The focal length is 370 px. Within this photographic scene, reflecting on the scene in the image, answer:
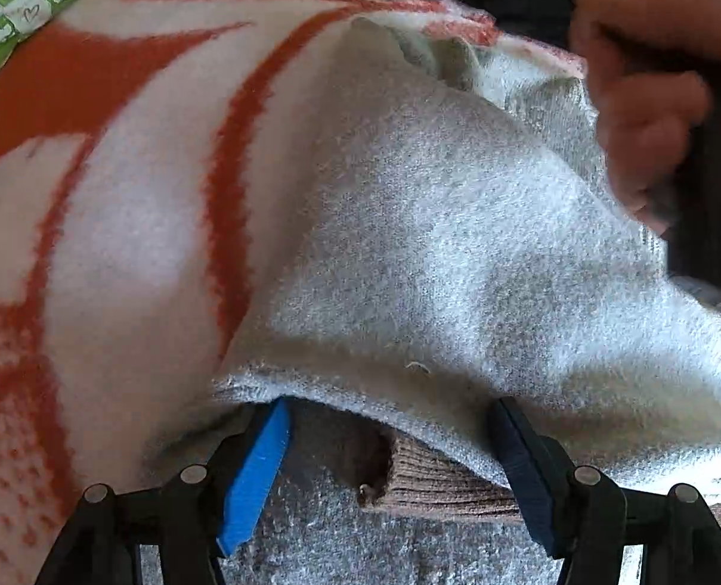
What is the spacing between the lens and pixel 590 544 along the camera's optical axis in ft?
0.151

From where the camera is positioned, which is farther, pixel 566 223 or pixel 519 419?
pixel 566 223

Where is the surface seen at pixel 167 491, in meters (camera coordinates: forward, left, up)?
(0.067, 0.045, -0.044)

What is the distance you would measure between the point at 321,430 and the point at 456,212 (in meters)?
0.091

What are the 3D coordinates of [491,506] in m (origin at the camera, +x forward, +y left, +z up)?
(0.101, -0.042, -0.071)

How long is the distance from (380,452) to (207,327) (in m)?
0.076

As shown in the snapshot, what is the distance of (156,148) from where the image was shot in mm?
152

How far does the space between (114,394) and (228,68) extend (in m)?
0.175

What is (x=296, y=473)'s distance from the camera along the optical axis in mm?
109

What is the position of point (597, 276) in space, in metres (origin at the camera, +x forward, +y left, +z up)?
(0.138, -0.103, 0.008)

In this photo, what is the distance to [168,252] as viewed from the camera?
5.35 inches

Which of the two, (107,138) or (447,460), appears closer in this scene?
(447,460)

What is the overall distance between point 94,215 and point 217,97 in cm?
8.6

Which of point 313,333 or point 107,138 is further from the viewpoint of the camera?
point 107,138

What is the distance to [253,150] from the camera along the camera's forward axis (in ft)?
0.514

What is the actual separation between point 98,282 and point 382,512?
0.140m

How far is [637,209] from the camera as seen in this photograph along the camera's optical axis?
97 millimetres

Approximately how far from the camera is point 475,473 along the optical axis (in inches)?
4.01

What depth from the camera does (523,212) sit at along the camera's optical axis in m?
0.139

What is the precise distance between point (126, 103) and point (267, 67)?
8.4 cm

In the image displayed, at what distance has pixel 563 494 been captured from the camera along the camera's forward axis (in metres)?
0.064
